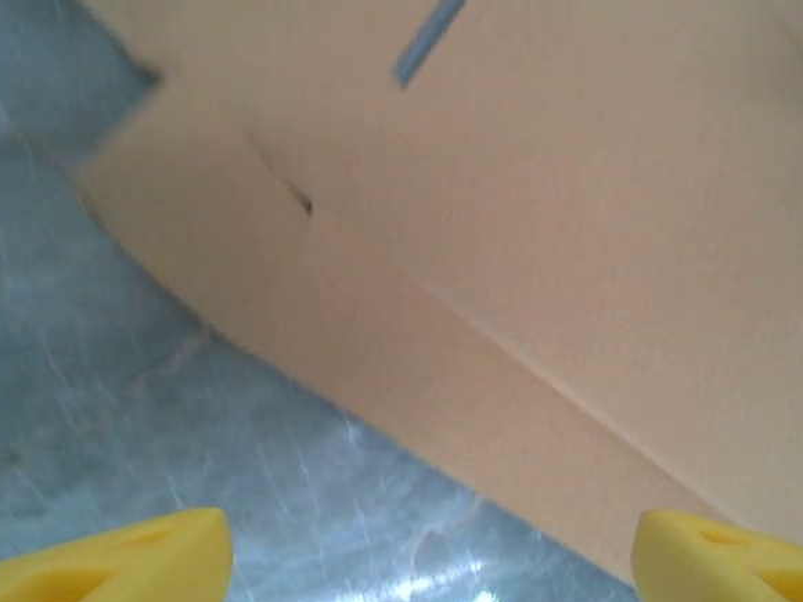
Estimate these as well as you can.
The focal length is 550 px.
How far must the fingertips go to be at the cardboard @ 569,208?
~147 millimeters.

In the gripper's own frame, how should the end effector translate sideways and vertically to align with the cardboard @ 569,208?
51 millimeters to the right, 26 millimeters up.

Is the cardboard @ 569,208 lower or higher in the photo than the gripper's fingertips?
Higher.

